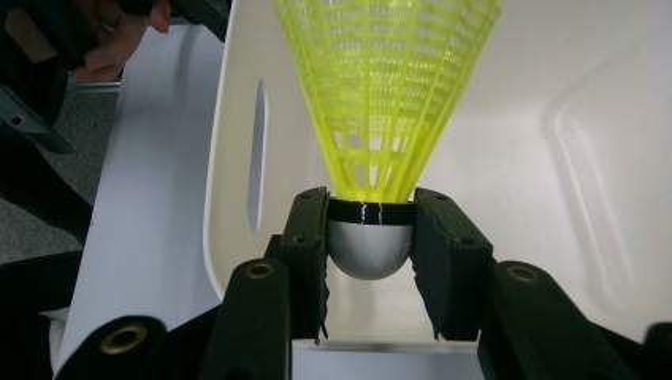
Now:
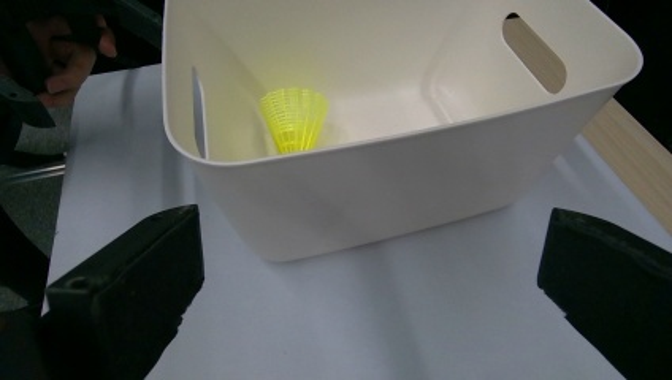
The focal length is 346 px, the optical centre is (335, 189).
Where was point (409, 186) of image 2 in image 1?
hidden
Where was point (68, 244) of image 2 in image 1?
[104, 241]
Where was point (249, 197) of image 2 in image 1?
hidden
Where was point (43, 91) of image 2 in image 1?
[82, 64]
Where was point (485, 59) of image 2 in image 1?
[662, 110]
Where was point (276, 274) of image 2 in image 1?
hidden
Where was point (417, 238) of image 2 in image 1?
hidden
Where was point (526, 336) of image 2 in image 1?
out of view
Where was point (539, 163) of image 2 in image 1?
out of view
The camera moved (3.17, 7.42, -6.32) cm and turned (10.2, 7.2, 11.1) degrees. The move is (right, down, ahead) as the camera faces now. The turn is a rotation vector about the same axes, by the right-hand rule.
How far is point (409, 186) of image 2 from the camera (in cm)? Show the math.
Match in image 1: hidden, so can't triangulate
Estimated depth ≈ 20.6 cm
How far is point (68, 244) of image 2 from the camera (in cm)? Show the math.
Match in image 1: (104, 241)
Lens distortion: small
Corrected for the turn = (104, 241) rotated by (-10.2, -7.2, -11.1) degrees = (42, 372)
Shift in y = 372 - 244 = 128 px
Pixels from centre = 372 - 189 = 183 px
Depth = (focal length * move down - pixels from centre * move ahead) / shift = (346 * 7.42 - 183 * (-6.32)) / 128 = (2567.32 - (-1156.56)) / 128 = 3723.88 / 128 = 29.1 cm
